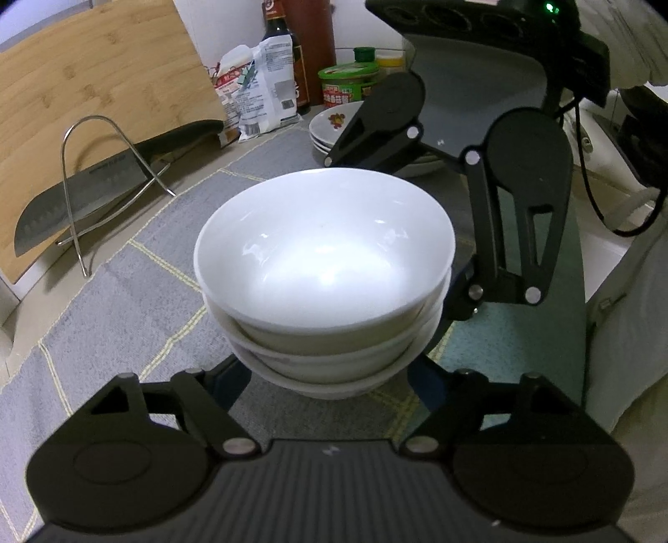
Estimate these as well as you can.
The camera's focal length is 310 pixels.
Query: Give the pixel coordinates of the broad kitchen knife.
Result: (79, 200)
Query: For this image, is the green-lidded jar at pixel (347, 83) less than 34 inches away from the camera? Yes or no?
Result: yes
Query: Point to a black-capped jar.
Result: I'd need a view that shows the black-capped jar, and this one doesn't.
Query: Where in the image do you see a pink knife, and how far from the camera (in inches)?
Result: I don't see any pink knife in this image.
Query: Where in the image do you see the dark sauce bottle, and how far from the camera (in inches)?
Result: (277, 28), 14.6 inches
